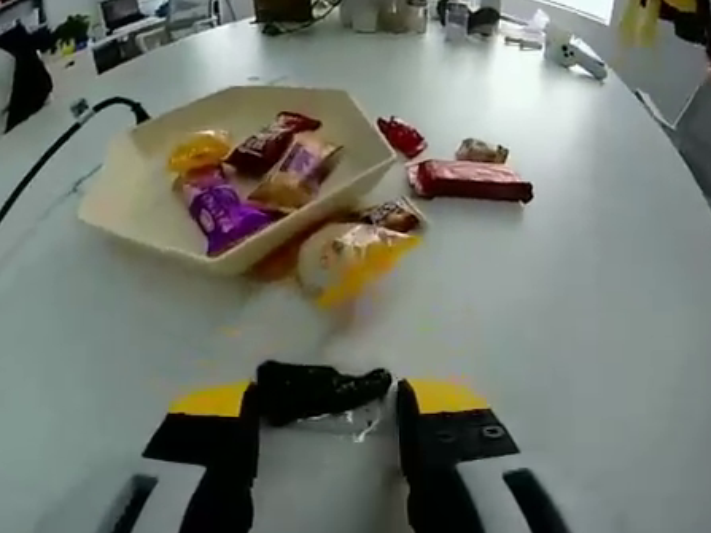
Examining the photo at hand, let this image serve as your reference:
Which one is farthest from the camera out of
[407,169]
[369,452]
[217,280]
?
[407,169]

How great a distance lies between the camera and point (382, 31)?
588 millimetres

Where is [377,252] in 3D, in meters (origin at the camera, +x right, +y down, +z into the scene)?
(0.009, -0.006, 0.138)

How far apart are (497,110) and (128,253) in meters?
0.37

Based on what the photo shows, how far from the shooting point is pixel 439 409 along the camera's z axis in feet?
0.31

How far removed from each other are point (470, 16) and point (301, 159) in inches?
27.49

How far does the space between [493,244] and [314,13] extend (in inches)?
34.67

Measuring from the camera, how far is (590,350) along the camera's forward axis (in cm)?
13.5

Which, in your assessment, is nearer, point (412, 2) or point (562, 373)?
point (562, 373)

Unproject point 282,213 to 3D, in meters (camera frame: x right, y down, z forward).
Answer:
(-0.039, -0.028, 0.176)

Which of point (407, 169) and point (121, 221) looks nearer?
point (121, 221)

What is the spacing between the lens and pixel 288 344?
0.14 m

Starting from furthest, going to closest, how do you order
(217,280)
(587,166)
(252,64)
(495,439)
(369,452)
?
1. (252,64)
2. (587,166)
3. (217,280)
4. (369,452)
5. (495,439)

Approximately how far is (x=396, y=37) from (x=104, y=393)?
27.93 inches

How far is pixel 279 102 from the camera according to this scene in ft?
0.86

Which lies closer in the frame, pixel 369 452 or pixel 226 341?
pixel 369 452

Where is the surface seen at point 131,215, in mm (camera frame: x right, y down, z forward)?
(-142, -29, 176)

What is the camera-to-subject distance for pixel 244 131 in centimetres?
26.1

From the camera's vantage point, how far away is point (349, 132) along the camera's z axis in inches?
9.11

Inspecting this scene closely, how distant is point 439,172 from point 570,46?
0.66m

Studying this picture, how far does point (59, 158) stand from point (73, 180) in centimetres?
9.8

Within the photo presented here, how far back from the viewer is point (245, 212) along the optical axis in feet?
0.55

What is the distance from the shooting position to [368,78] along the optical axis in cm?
36.4
